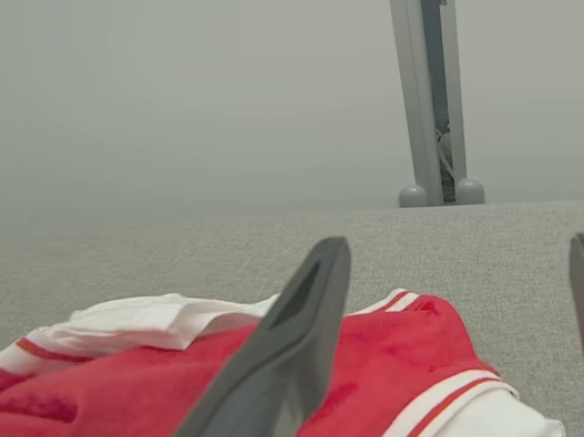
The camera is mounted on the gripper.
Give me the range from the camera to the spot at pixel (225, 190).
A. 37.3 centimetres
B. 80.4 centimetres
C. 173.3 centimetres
B
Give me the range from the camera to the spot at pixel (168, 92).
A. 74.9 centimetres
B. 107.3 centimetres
A
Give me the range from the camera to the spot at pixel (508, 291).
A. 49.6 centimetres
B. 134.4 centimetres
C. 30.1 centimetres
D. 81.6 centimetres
C
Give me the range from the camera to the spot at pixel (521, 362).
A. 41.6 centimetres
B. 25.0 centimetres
B
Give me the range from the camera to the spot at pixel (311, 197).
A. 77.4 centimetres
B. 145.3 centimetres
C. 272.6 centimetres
A
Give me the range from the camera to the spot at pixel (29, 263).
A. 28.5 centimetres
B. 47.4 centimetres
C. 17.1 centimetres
B
